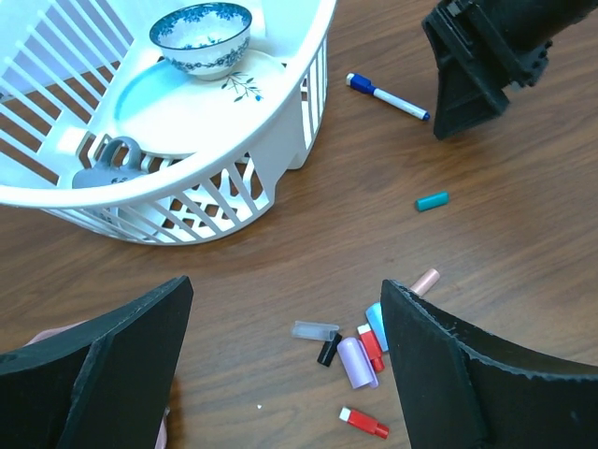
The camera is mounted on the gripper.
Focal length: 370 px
Question: Sideways direction to move the gripper toward the bowl at (202, 37)?
Answer: left

Question: In the image, should the bowl at (202, 37) move up or down to reach the stubby light-blue plastic cap at (370, 313)?
Answer: down

Question: So in this frame, is the plate at (179, 116) off to the left or the right of the gripper?
Answer: left

Question: Judging by the picture, is the gripper right of the stubby light-blue plastic cap at (370, 313) or left of it?
Answer: left

Question: vertically in the picture, does the stubby light-blue plastic cap at (370, 313) go down or up to reach the plate at (179, 116)?
Answer: up

